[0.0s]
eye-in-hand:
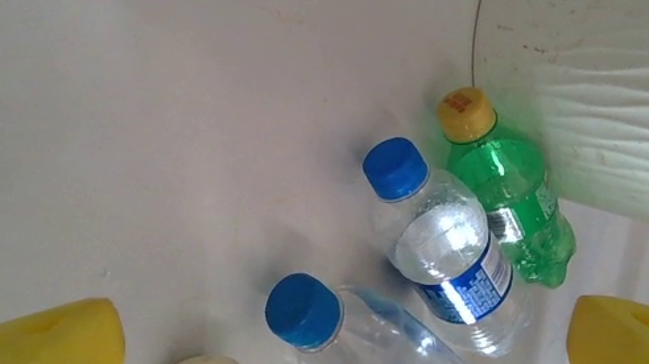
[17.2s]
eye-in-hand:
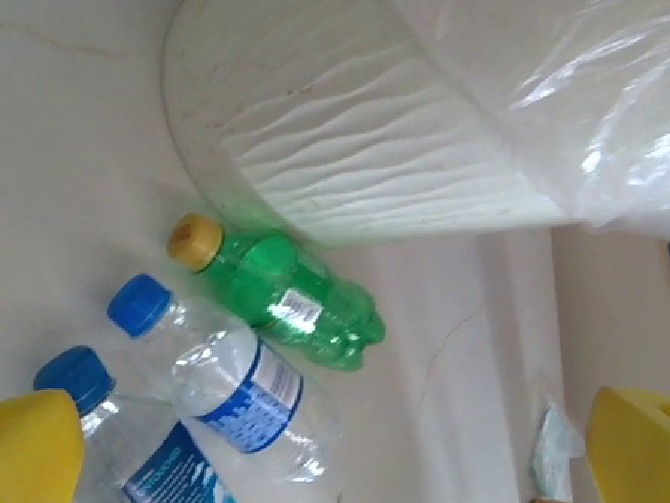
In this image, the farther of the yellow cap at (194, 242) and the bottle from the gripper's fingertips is the yellow cap.
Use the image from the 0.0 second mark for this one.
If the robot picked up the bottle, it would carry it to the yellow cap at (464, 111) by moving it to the right in the frame.
